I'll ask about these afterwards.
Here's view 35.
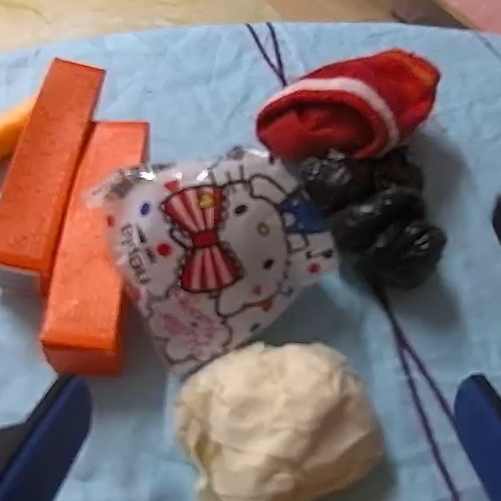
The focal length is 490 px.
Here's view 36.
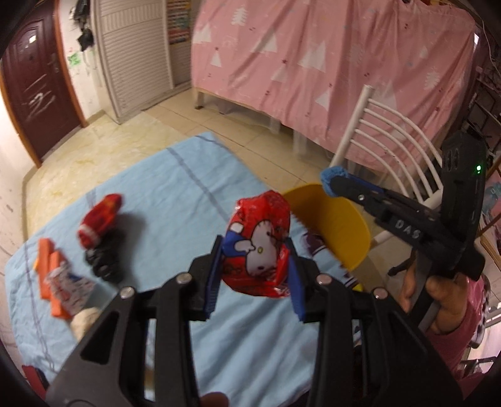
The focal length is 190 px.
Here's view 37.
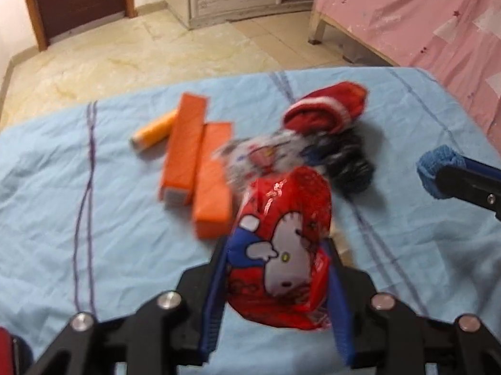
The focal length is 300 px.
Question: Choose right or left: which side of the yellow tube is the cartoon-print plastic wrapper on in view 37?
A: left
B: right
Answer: B

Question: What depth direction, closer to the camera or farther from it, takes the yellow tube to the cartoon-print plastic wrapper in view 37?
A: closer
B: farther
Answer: A

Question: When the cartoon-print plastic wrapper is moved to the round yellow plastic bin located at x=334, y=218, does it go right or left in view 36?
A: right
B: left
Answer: A

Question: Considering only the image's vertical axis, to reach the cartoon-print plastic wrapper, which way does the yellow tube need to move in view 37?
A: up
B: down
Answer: B

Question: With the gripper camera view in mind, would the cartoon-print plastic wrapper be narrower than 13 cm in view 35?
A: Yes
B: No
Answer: A

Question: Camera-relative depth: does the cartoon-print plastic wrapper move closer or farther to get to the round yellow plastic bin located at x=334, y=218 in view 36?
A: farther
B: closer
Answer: A

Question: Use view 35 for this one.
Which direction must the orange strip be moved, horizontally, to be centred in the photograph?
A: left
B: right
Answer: B

